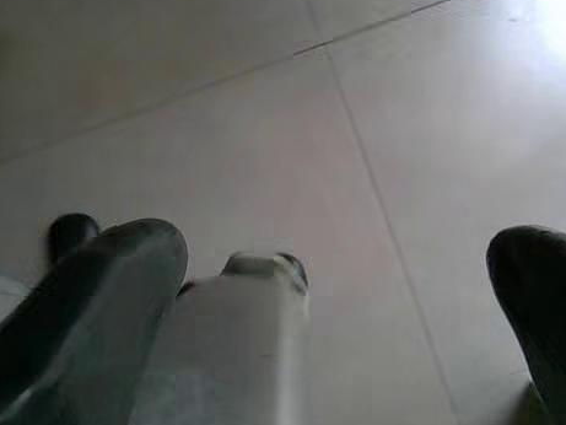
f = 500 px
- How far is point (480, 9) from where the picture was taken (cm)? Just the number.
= 61.1
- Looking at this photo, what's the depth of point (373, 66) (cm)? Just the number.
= 62.0
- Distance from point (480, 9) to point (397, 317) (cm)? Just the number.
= 40.9
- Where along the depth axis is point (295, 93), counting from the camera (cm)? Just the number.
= 62.6
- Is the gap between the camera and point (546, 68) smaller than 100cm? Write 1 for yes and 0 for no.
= 1
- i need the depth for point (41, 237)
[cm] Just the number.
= 64.9
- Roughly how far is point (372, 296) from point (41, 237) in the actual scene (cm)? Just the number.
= 43.7
